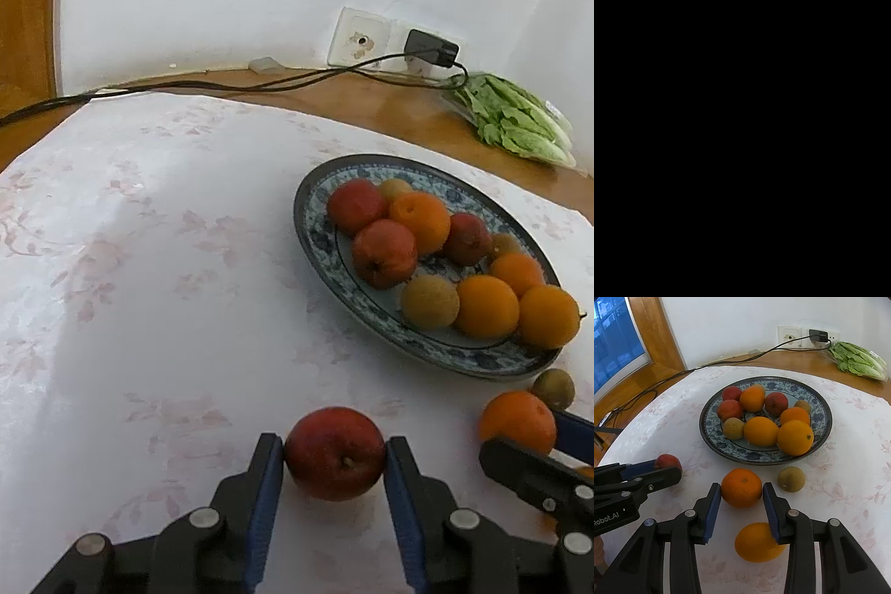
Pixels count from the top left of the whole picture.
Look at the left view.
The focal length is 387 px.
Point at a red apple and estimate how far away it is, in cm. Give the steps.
Position in the image: (334, 453)
Edge pixels: (334, 406), (334, 501)
Size in the image = 501 - 406 = 95 px
Physical size ~ 2.9 cm
Distance from the camera = focal length * physical size / size in the image = 387 * 2.9 / 95 = 11.8 cm
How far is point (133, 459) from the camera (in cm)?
12.0
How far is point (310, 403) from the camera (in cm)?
15.1
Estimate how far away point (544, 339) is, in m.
0.174
